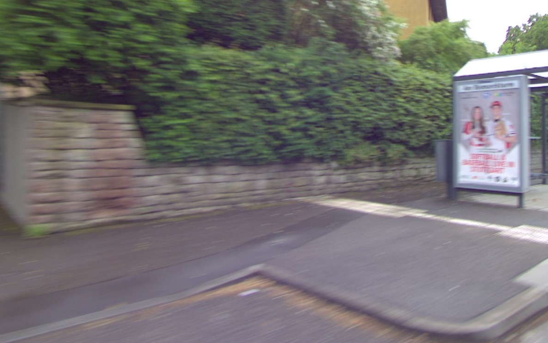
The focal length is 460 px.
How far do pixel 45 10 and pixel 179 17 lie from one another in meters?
1.90

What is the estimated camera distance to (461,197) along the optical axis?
9242 millimetres

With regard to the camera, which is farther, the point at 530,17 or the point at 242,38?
the point at 530,17

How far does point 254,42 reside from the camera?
27.2 ft

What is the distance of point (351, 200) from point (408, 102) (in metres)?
3.29

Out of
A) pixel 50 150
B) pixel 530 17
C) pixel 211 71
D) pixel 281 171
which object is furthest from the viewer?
pixel 530 17

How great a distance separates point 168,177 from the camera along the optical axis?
729cm

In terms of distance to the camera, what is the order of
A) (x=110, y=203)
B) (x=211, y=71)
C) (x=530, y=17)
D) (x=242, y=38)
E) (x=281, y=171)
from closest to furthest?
(x=110, y=203), (x=211, y=71), (x=242, y=38), (x=281, y=171), (x=530, y=17)

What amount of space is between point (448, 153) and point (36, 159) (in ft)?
23.5

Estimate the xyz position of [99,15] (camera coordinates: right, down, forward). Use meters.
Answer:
(-2.38, -2.06, 6.25)

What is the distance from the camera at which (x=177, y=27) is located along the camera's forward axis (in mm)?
8188

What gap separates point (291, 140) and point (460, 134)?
11.0ft

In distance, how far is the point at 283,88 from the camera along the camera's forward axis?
27.5ft

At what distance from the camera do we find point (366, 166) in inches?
407

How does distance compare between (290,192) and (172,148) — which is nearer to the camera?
(172,148)

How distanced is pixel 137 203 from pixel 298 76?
3.60 m

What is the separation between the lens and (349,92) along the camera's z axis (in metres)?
9.41

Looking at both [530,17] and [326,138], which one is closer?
[326,138]

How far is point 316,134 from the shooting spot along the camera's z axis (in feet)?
29.9

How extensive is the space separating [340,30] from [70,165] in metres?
7.06

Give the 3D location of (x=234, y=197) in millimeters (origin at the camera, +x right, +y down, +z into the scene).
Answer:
(-677, 422, 8127)

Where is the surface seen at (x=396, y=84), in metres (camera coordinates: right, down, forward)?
(2.83, -1.92, 10.38)

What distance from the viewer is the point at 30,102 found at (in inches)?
244
